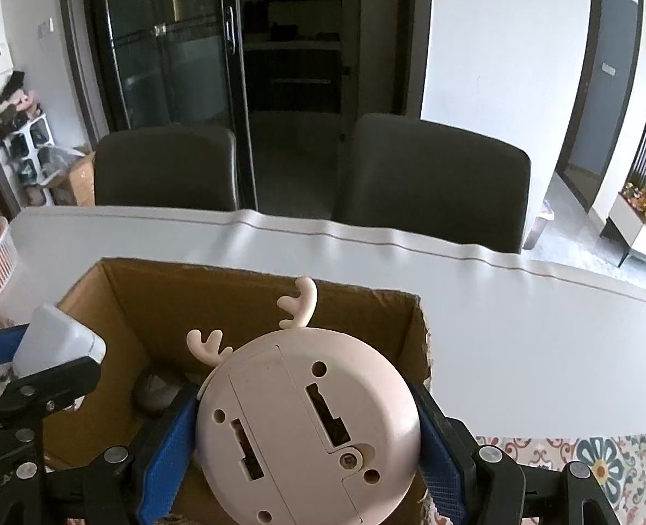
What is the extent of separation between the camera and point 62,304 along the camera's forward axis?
0.178 m

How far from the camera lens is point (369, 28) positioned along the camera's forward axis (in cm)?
112.0

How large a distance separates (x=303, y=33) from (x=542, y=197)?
8.040ft

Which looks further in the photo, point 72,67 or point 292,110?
point 292,110

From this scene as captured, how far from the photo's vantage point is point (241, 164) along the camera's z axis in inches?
58.75

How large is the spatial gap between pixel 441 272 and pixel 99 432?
43.2 cm

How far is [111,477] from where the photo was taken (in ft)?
0.177

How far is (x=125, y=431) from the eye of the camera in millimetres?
244

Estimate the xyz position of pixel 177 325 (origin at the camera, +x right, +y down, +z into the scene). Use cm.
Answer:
(-11.4, 4.7, 24.2)

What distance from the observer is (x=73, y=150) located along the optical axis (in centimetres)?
134.5

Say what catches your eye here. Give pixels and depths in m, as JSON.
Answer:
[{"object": "adapter", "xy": [55, 341], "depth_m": 0.119}]

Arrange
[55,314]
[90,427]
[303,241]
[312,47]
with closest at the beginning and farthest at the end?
1. [55,314]
2. [90,427]
3. [303,241]
4. [312,47]

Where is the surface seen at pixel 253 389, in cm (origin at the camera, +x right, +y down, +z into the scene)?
(-1.9, 3.5, 8.7)

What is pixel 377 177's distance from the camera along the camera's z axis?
0.636m

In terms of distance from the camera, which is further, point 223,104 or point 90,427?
point 223,104

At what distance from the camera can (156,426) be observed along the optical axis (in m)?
0.077

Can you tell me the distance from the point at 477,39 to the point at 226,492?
1300 millimetres

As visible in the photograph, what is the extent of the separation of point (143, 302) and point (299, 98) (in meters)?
3.123
